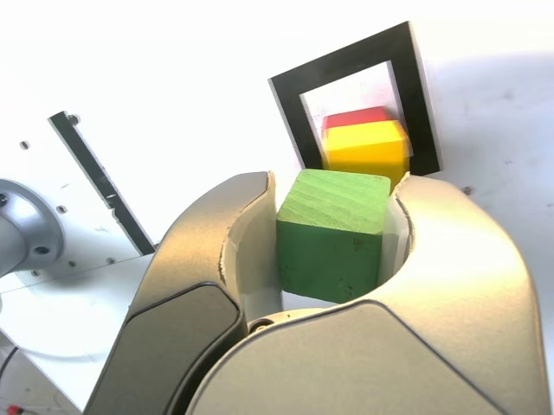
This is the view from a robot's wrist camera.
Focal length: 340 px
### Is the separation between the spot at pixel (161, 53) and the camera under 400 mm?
yes

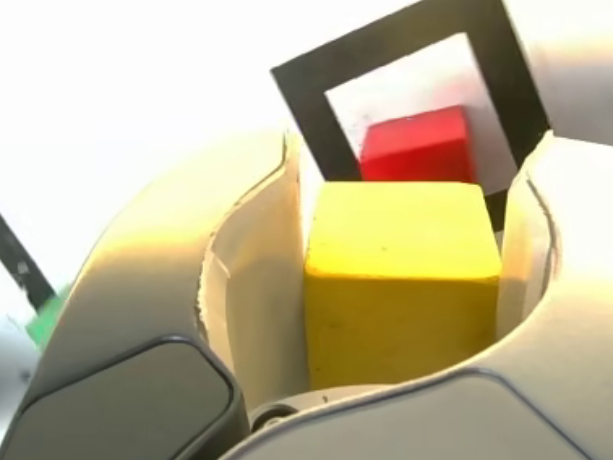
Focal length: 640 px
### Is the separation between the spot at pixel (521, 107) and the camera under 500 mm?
yes

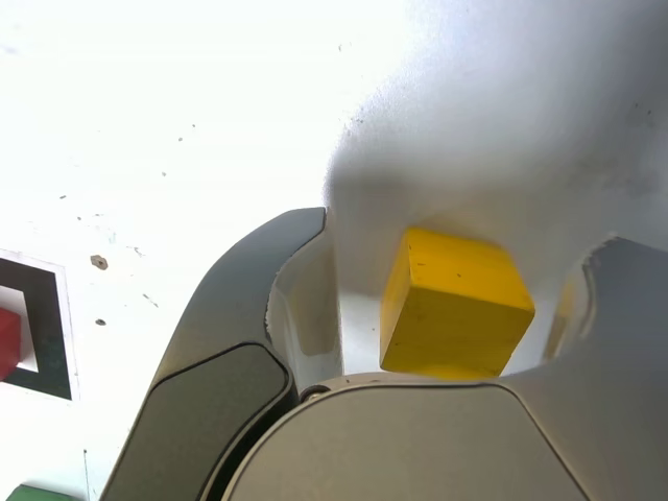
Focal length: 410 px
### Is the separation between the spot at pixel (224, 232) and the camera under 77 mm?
no

